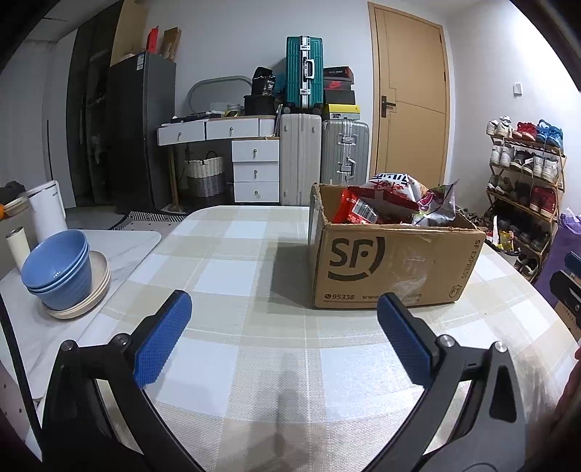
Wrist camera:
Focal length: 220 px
The range from the camera to the dark refrigerator located at (140,127) is 1.45 meters.
Comparing how far the silver suitcase located at (345,153) and the spot at (454,117) are from the camera, the farther is the spot at (454,117).
From where the picture was taken, the white suitcase located at (300,158) is about 1.78 meters away.
